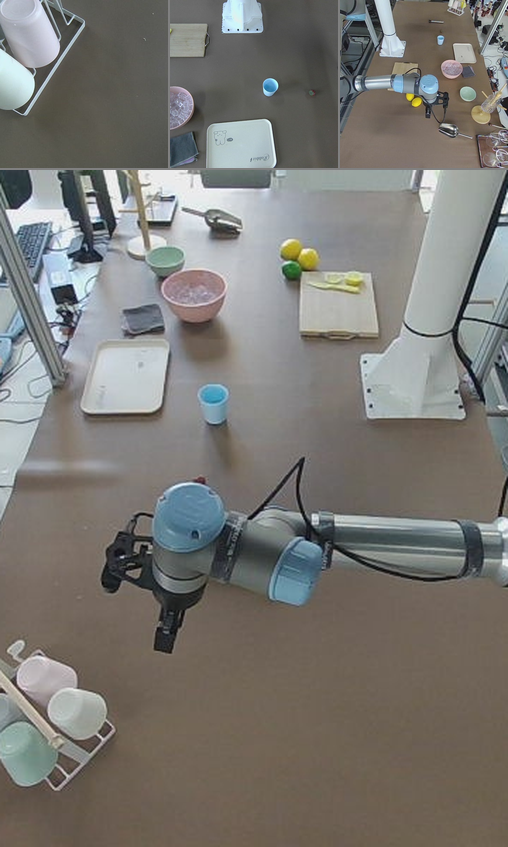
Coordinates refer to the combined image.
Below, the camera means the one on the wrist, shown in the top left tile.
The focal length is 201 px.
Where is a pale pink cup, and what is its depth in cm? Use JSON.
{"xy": [31, 32], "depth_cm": 26.3}
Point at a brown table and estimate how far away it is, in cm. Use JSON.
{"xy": [130, 108], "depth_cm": 39.5}
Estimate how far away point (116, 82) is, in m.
0.405
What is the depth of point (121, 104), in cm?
39.6
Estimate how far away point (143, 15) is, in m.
0.434
